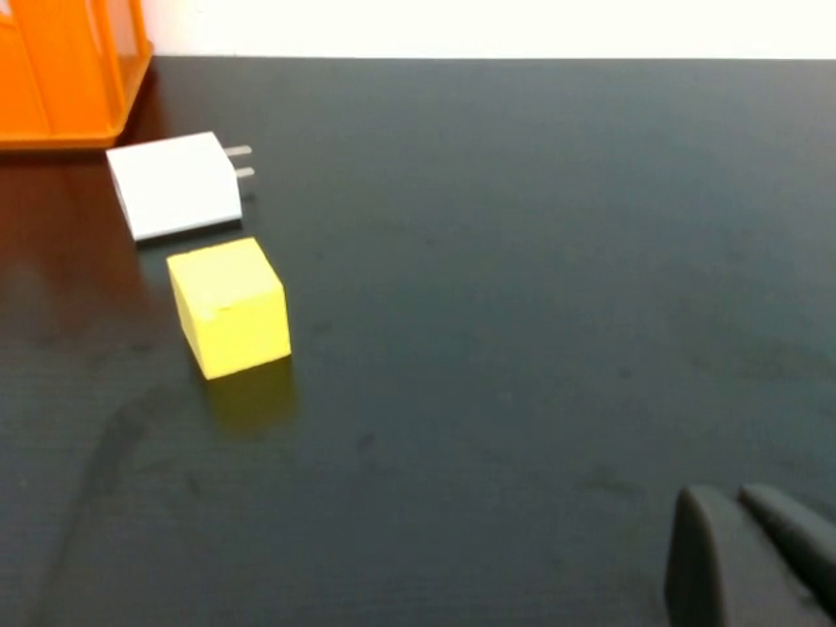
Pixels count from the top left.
Side to side, the width of the white charger block at (175, 183) is about 5 centimeters.
The white charger block at (175, 183) is at a depth of 38 centimeters.
